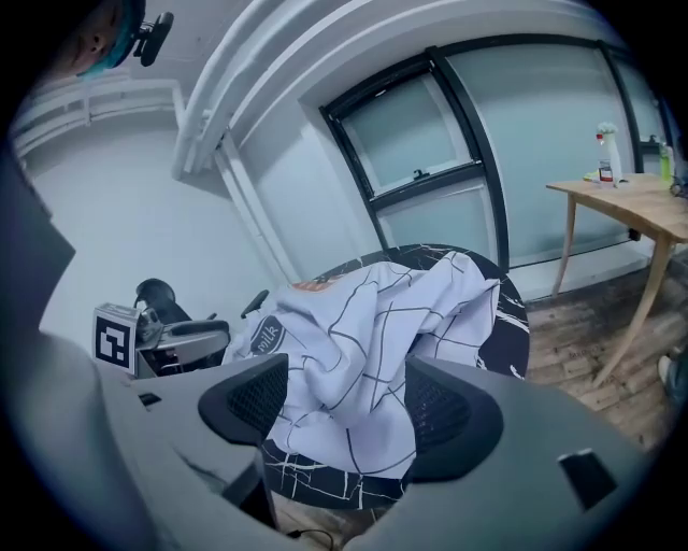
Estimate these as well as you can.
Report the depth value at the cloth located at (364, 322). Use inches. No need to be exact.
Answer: 6
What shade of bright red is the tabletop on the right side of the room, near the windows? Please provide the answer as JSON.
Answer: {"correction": "The tabletop on the right is not bright red.", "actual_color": "light brown wood"}
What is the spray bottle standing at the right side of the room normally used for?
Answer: It is normally used for spraying liquid, such as a cleaning solution, onto surfaces.
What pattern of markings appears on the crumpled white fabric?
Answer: Dark grid lines
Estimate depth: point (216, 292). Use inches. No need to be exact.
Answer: 45
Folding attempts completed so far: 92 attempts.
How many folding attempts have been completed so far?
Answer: A total of 92 folding attempts have been completed so far.
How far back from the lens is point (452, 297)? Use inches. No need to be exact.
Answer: 6
